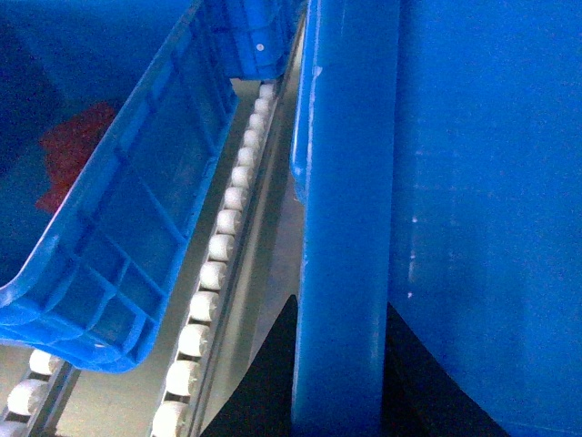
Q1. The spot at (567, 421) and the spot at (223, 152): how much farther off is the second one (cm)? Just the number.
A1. 32.3

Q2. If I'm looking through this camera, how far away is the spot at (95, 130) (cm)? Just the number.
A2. 50.3

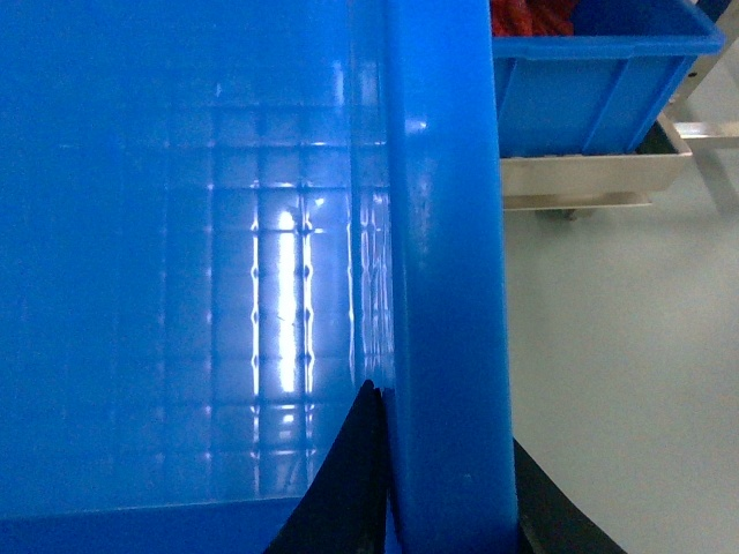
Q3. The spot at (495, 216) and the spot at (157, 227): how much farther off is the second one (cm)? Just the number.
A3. 15.5

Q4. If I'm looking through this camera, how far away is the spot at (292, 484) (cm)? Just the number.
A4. 20.9

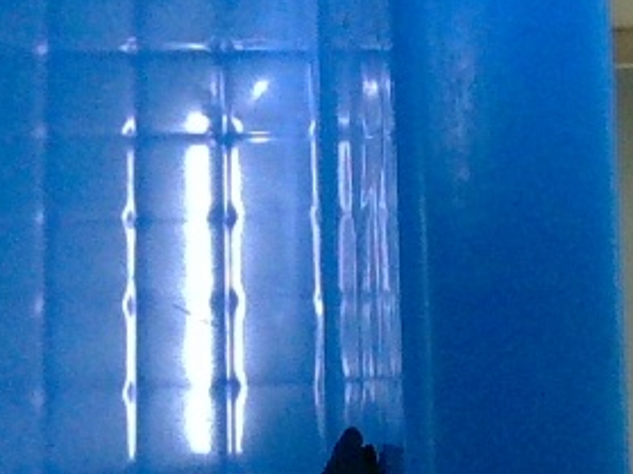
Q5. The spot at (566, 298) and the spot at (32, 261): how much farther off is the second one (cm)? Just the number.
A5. 16.1

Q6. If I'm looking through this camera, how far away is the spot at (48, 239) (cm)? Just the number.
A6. 22.7

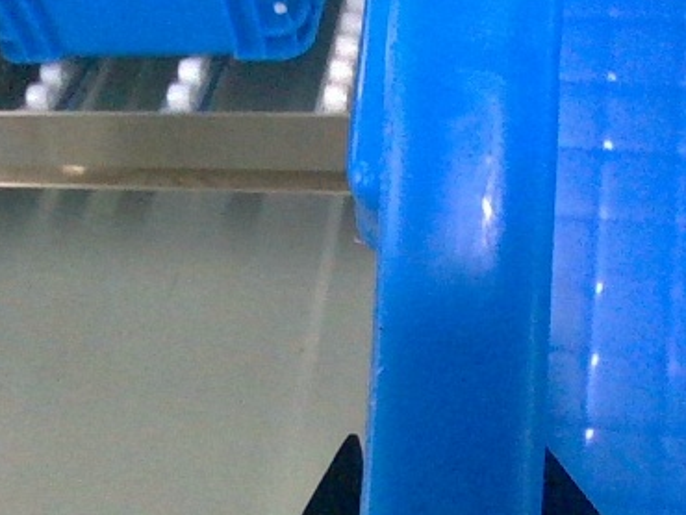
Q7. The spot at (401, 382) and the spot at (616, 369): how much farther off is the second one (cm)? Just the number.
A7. 14.6

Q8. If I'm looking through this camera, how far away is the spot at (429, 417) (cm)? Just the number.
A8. 6.7

